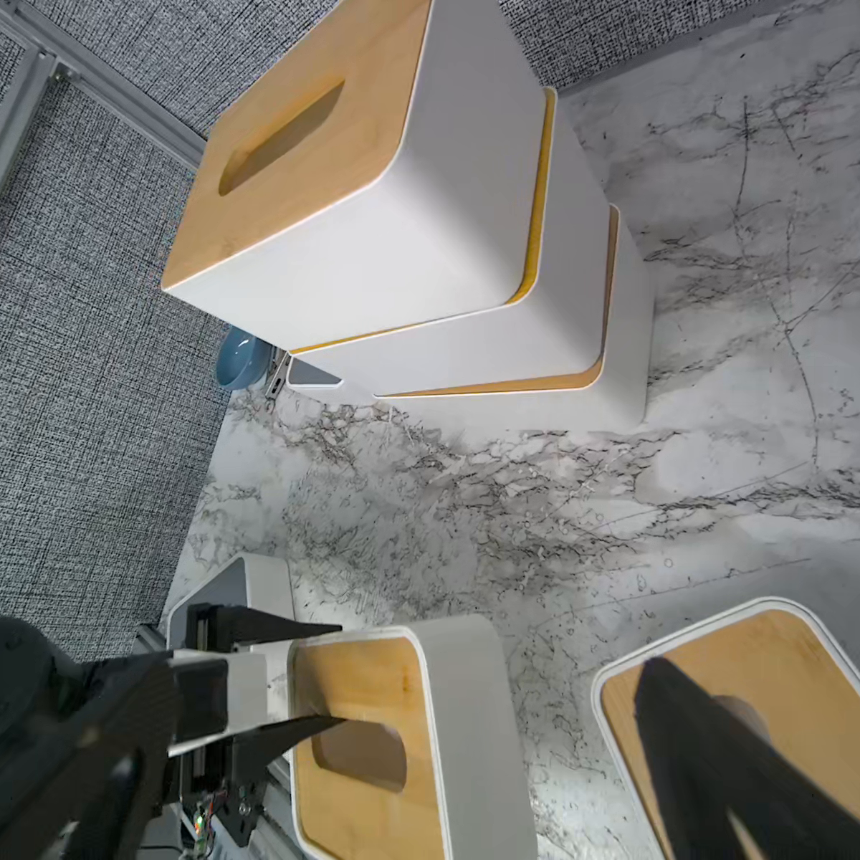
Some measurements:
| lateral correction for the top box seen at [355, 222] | left |
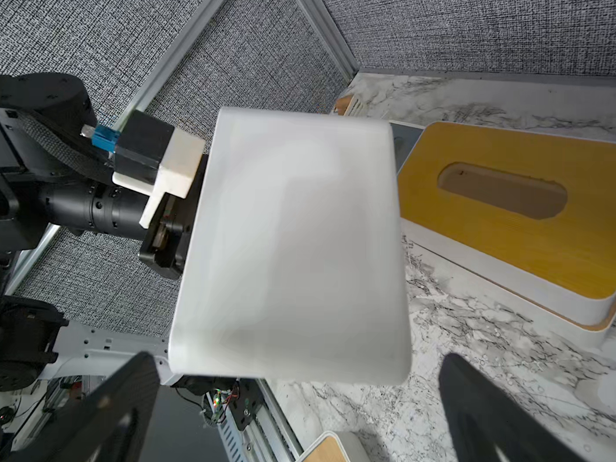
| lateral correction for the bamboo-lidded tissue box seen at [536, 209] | right |
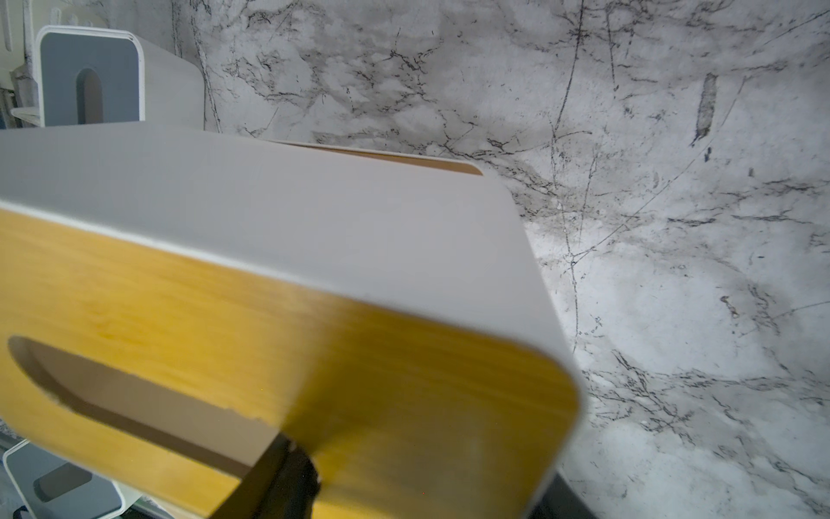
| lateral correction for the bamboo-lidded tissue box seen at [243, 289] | left |
